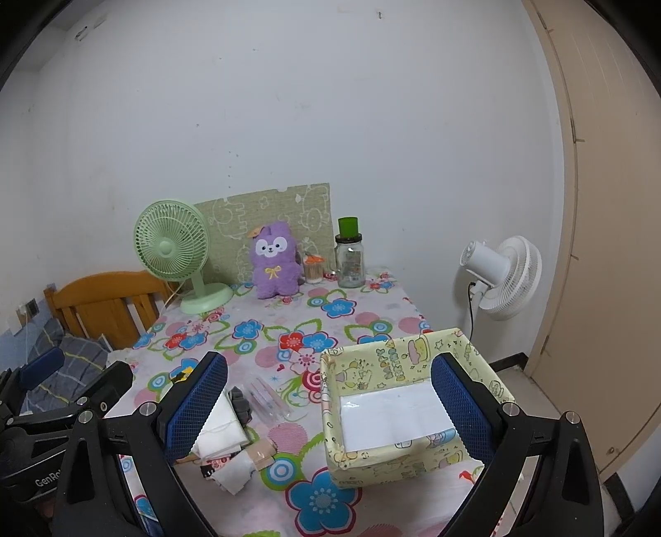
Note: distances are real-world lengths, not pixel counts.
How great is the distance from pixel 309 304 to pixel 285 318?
8.0 centimetres

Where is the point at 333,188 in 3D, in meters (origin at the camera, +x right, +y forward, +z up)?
(0.014, 0.723, 0.284)

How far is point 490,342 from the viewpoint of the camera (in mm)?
1030

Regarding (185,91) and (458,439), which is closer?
(458,439)

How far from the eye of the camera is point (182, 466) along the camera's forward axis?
237mm

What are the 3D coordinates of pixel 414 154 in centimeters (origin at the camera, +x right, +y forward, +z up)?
(26.9, 68.9, 40.2)

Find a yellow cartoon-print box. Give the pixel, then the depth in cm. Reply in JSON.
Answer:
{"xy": [409, 405], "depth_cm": 31.2}

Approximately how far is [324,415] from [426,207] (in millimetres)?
731

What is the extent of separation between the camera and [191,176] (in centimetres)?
66.4

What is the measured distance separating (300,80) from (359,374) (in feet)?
2.539

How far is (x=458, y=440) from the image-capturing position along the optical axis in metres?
0.180

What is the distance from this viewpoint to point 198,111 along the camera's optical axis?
1.897 ft

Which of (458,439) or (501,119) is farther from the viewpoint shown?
(501,119)

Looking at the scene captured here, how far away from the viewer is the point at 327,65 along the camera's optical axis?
55.7 cm

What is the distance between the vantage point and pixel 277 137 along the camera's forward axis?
648mm

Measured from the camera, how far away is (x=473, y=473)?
0.653 feet

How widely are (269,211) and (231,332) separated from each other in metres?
0.384

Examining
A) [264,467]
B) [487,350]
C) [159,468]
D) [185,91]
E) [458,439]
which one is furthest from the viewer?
[487,350]
